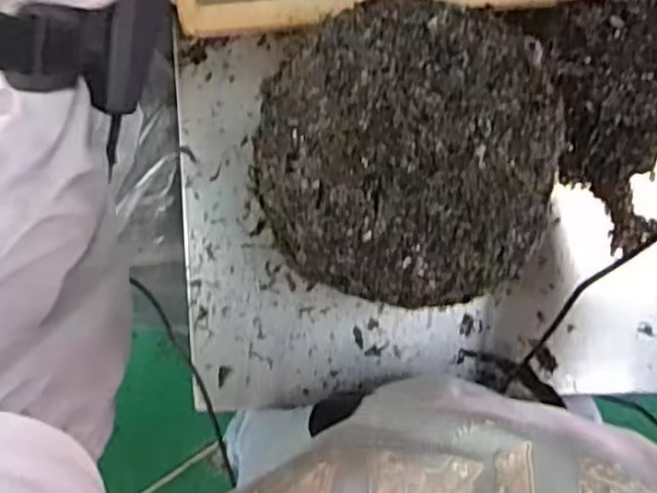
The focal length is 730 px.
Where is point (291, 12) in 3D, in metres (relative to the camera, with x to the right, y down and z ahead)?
(-0.026, -0.165, 0.516)

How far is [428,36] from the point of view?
0.475 meters

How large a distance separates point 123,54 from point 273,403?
0.455m

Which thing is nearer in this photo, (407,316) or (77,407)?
(77,407)

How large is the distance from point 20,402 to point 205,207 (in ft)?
1.504

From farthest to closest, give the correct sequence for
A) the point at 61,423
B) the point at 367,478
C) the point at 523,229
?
the point at 523,229
the point at 367,478
the point at 61,423

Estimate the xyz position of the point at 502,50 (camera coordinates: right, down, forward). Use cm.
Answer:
(11.2, -12.6, 46.8)

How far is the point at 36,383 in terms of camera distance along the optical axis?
0.885ft

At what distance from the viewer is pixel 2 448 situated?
25.4 centimetres

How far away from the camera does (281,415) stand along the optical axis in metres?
0.706

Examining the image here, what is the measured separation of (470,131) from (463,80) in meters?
0.033

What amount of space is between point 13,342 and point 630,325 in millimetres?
589

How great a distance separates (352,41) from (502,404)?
24.9 cm

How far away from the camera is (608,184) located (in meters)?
0.669

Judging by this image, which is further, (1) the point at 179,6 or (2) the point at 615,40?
(2) the point at 615,40

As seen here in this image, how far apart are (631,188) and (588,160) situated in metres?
0.048

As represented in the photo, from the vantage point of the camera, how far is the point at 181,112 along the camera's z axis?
715 mm

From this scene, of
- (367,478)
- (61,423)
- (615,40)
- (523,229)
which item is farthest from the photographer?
(615,40)

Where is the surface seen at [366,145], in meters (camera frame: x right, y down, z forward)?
(0.025, -0.067, 0.481)

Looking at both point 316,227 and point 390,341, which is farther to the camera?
point 390,341

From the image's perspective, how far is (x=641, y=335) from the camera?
69.8 centimetres

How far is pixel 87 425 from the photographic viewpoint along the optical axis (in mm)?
287

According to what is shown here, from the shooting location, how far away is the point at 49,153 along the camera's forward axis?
0.289 meters
